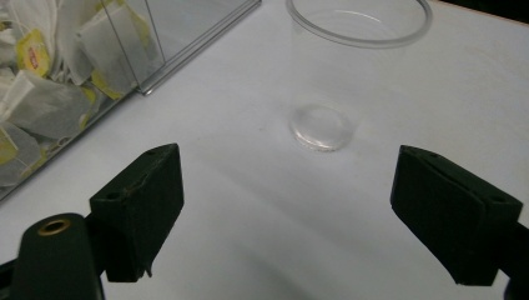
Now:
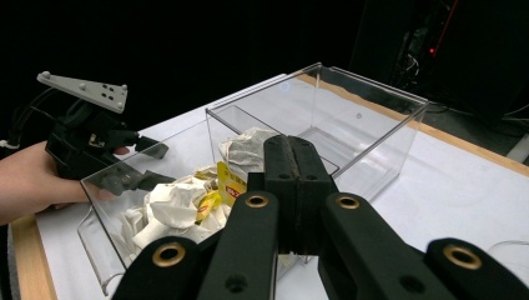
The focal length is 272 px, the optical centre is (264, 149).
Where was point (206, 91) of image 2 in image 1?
out of view
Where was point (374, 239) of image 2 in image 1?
on the gripper
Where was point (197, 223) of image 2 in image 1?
out of view
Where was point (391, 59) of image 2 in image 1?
out of view
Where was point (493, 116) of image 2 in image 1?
out of view
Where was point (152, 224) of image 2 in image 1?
out of view
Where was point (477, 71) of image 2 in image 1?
out of view
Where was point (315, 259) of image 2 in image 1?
[157, 91]
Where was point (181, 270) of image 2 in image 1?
on the gripper
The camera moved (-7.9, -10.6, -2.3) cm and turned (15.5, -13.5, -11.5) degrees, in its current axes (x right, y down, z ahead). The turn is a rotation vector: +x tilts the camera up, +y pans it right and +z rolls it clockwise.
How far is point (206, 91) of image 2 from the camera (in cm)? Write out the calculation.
Match in image 1: out of view, so can't triangulate
Depth by eye ≈ 132.9 cm
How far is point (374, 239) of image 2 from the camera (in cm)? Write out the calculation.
Match in image 1: it moves with the camera, so can't triangulate
Depth by eye ≈ 6.0 cm
